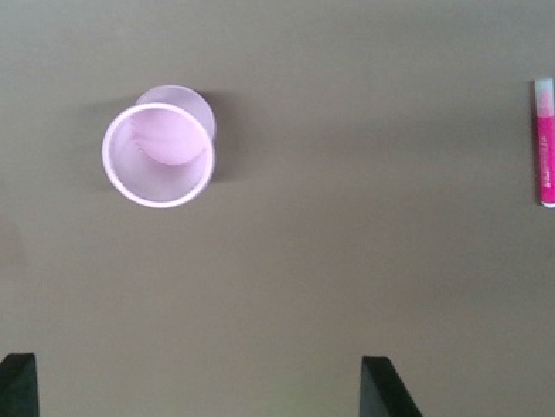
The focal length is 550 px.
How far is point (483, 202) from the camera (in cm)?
56.2
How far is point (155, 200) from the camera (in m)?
0.472
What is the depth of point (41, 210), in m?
0.574
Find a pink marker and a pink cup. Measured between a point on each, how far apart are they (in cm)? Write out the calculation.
Pink marker: at (548, 162), depth ≈ 53.6 cm
Pink cup: at (159, 142), depth ≈ 53.9 cm
Difference in the image plane ≈ 38.3 cm
Depth difference = 53.9 − 53.6 = 0.3 cm
Total distance = √(difference in the image plane² + depth difference²) = √(38.3² + 0.3²) = 38.3 cm
